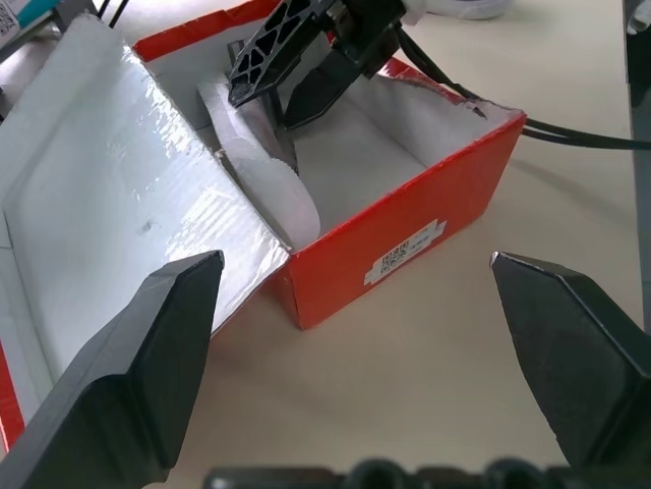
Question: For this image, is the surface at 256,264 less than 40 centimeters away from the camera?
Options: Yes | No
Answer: Yes

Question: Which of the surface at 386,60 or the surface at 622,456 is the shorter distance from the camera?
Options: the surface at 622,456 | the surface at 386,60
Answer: the surface at 622,456

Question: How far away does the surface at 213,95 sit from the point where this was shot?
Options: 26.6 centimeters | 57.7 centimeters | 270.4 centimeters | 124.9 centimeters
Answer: 26.6 centimeters

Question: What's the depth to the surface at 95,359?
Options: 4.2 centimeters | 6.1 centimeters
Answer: 6.1 centimeters

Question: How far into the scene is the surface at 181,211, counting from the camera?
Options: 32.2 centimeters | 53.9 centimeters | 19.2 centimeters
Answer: 19.2 centimeters

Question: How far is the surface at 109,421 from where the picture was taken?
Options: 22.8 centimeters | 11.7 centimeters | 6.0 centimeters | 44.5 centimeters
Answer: 6.0 centimeters

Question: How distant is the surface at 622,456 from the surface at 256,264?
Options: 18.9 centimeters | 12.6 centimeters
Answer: 12.6 centimeters

